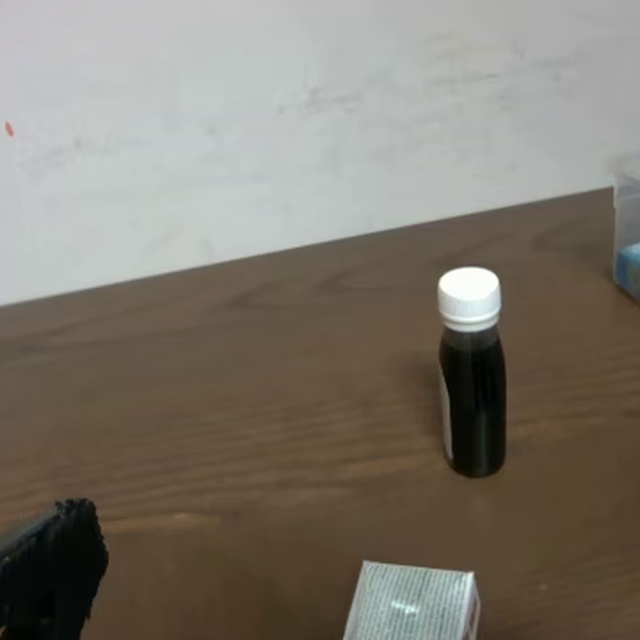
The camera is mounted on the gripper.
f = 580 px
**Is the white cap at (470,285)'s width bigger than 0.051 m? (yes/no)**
No.

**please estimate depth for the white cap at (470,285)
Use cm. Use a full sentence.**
From the viewpoint of this photo, the white cap at (470,285) is 27.6 cm away.

